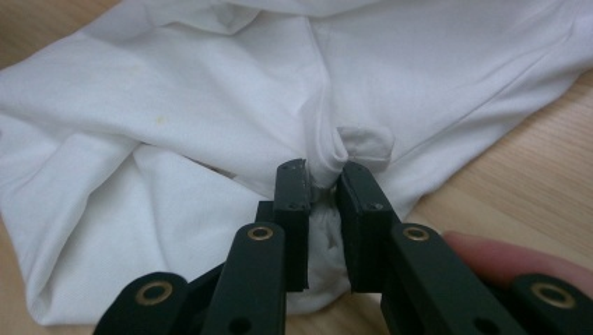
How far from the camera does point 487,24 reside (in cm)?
13.7

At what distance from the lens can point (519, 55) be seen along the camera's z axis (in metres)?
0.123

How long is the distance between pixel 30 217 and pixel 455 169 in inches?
5.80

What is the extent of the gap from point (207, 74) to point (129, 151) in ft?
0.180

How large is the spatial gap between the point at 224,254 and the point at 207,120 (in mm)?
59

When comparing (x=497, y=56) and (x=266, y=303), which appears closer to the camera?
(x=266, y=303)

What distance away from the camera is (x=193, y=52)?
16.3 centimetres

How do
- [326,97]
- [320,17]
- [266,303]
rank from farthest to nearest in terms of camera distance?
[320,17] > [326,97] > [266,303]

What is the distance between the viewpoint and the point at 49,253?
96 millimetres

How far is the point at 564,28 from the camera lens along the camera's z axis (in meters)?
0.129

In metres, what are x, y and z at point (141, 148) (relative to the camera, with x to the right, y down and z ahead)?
(-0.061, -0.007, 0.121)

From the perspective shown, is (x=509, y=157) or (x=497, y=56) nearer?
(x=509, y=157)

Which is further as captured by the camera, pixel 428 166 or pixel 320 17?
pixel 320 17

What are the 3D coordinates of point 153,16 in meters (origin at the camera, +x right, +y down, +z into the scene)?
(-0.085, -0.090, 0.180)

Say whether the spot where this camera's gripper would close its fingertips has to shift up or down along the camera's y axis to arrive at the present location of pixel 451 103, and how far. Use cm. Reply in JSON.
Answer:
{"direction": "up", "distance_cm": 2.9}

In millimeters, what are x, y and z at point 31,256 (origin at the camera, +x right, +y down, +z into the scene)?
(-86, 29, 98)

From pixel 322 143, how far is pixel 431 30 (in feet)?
0.289

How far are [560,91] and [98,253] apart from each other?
6.70 inches

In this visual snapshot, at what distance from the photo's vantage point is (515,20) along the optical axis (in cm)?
13.9

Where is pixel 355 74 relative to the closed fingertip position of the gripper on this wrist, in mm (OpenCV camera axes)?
(18, -47, 22)

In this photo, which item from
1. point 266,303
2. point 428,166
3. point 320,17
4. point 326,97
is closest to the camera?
point 266,303

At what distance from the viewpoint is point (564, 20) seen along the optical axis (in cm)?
13.4

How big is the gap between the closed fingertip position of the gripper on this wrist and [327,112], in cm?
2.7

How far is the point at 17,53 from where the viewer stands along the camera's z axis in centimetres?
18.1

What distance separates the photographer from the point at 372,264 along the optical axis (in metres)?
0.074

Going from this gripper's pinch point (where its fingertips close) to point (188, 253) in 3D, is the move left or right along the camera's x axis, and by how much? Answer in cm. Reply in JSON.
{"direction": "left", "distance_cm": 4.2}

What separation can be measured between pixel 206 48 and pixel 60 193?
99mm
